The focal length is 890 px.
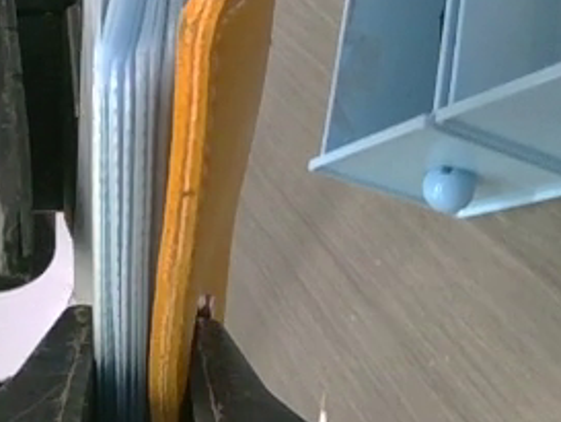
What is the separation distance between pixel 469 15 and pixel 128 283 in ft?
0.765

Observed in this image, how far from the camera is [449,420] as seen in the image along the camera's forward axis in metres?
0.366

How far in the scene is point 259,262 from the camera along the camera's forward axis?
1.760ft

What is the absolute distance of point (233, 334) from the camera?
53.9cm

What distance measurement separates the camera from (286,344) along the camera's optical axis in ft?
1.585

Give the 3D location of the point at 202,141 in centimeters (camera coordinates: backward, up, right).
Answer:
(-10.4, 0.8, -0.9)

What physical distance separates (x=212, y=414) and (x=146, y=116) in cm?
3.5

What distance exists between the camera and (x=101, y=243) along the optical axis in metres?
0.108

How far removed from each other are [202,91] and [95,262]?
0.027 metres

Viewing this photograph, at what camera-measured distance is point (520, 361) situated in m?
0.344

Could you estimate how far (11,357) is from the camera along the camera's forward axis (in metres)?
0.825

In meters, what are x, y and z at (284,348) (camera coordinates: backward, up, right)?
(-0.485, -0.075, 0.001)

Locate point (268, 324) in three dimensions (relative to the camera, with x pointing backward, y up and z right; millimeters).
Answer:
(-507, -64, -9)

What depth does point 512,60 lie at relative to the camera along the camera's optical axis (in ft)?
1.053

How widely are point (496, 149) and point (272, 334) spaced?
8.80 inches

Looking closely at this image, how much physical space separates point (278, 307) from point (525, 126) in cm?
23.7

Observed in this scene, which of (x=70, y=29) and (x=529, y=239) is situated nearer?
(x=70, y=29)

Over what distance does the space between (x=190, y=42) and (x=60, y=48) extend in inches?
4.99

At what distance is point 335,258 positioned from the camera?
469mm
